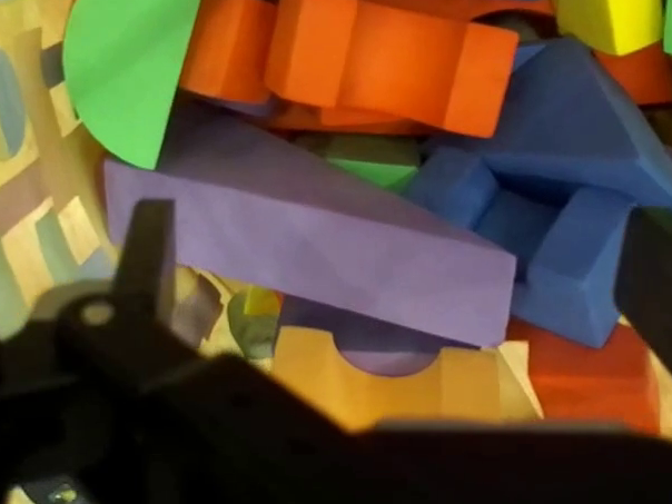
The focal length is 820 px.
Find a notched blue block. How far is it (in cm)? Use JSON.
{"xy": [579, 259], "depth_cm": 25.6}
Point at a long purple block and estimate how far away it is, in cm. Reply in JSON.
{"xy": [317, 245], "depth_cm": 28.5}
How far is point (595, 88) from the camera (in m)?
0.27
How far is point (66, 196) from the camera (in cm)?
30.5
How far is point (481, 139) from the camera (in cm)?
30.1
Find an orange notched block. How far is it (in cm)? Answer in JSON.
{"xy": [395, 60], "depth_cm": 27.8}
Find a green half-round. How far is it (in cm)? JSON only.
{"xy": [134, 49], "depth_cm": 27.2}
